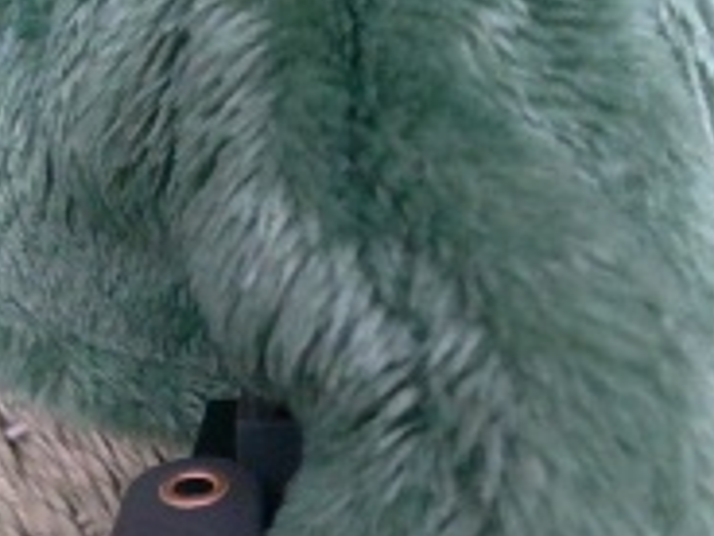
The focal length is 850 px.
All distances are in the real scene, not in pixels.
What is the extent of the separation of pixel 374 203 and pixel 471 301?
12 mm

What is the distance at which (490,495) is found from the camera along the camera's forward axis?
0.062 m

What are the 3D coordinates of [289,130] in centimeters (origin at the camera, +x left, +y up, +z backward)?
(0.6, 1.2, -7.2)

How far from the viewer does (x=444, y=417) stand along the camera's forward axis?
64 mm

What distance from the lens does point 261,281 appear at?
72mm

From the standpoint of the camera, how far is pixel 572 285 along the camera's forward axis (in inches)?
2.60

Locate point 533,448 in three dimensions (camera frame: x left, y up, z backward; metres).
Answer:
(-0.013, -0.013, -0.062)

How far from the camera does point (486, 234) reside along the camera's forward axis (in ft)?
0.221

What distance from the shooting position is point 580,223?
68 mm

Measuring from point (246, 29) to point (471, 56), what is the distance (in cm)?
2.0

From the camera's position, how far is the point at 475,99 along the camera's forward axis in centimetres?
7.1

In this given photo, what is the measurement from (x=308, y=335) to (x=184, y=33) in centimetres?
3.0

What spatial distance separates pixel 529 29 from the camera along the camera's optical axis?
0.072 metres

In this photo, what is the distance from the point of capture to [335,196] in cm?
7.1

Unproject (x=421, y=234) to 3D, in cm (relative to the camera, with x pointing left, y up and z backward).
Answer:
(-0.5, 0.3, -6.8)

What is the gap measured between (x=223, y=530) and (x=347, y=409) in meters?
0.015

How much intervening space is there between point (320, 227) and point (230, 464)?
0.026 m
